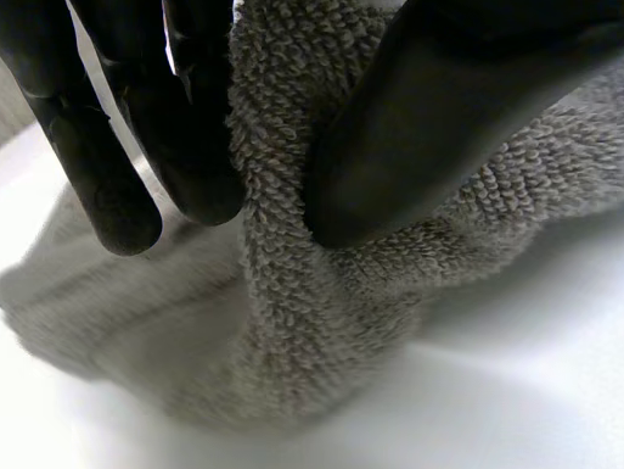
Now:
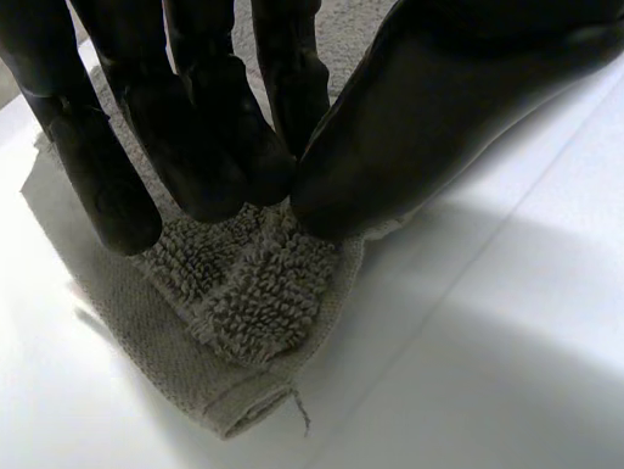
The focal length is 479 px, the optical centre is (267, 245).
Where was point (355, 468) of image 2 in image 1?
out of view
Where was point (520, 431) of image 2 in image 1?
out of view
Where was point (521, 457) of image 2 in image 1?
out of view
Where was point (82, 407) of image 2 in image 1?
out of view
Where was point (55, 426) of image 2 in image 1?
out of view
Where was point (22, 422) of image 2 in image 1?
out of view
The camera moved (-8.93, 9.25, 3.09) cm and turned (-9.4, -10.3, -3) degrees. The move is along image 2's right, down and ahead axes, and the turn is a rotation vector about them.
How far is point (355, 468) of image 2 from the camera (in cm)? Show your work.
In image 1: out of view, so can't triangulate
Depth ≈ 12.5 cm
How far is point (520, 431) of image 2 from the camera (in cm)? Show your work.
In image 1: out of view, so can't triangulate
Depth ≈ 11.7 cm
